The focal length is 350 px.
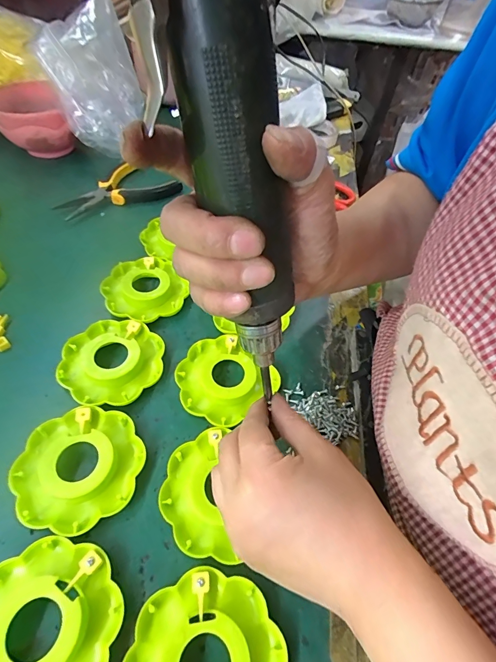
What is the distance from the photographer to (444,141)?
0.254m

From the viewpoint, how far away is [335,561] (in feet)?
0.522

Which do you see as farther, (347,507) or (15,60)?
(15,60)

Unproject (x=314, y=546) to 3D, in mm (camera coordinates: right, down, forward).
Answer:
(31, 98, 160)

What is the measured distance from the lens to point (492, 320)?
0.145 m

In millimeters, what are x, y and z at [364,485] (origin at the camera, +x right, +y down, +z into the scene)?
(60, 79, 180)

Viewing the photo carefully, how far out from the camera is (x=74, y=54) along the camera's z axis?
43.8 cm

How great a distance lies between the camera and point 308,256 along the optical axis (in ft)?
0.616

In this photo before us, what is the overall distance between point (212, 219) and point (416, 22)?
1.038 m

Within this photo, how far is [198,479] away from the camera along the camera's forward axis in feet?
0.794

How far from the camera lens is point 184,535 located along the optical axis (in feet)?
0.749

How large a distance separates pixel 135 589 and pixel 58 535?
58 mm

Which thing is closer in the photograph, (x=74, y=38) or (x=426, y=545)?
(x=426, y=545)

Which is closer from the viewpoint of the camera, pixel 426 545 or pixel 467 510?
pixel 467 510

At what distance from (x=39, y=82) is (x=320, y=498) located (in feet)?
2.025

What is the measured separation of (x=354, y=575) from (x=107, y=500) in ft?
0.543

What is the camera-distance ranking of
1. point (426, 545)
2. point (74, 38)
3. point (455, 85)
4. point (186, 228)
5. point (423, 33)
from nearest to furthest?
1. point (186, 228)
2. point (426, 545)
3. point (455, 85)
4. point (74, 38)
5. point (423, 33)

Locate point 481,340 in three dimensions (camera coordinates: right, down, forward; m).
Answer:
(0.099, 0.004, 0.149)

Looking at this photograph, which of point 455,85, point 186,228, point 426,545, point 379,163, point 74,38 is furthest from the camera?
point 379,163

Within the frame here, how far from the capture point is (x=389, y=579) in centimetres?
15.2

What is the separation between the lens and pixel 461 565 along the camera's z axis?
0.187 m

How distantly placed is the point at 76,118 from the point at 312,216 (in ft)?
1.361

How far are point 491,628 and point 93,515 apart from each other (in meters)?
0.234
